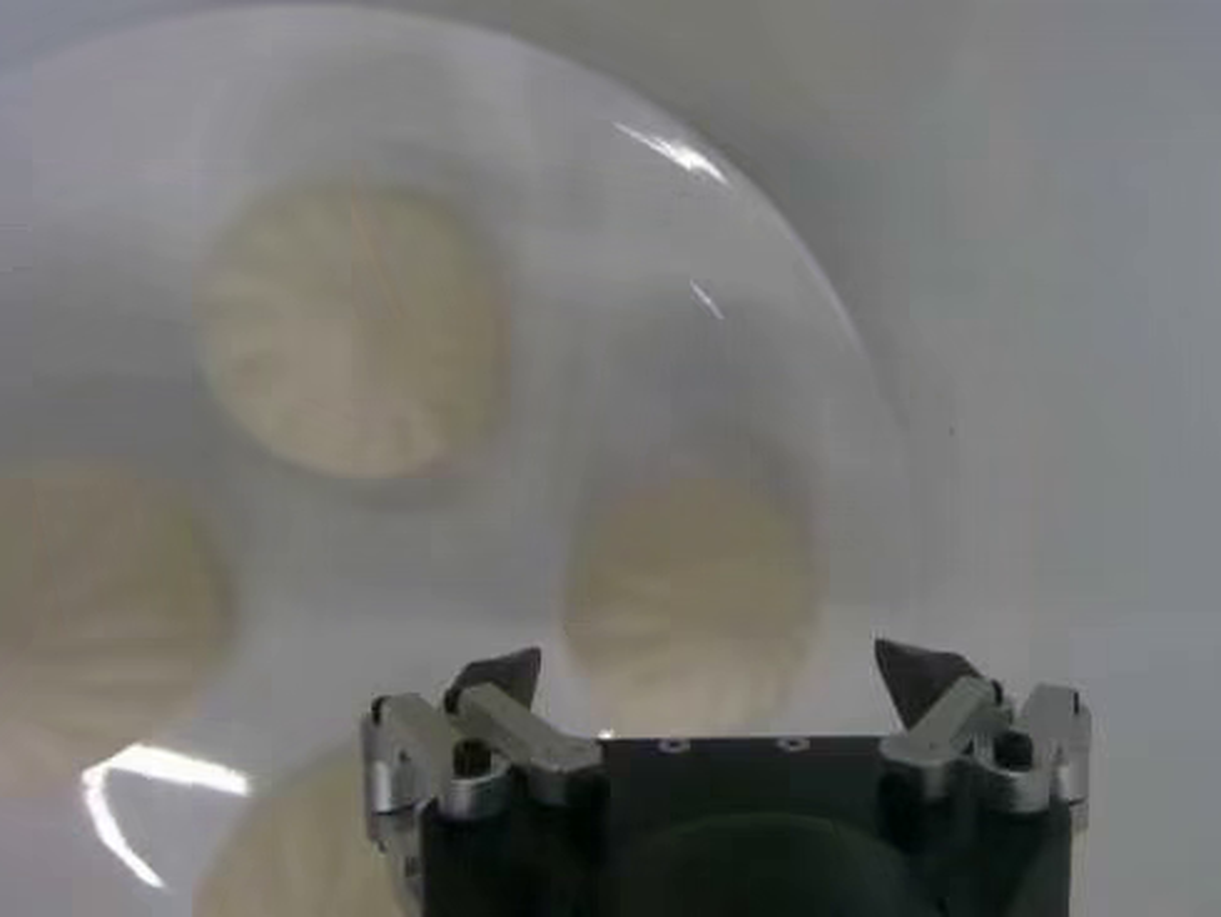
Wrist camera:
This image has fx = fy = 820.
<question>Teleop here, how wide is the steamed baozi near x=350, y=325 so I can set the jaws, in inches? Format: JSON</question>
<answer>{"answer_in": 3.3}</answer>
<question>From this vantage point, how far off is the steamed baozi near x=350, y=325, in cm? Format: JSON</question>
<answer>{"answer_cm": 23.4}</answer>
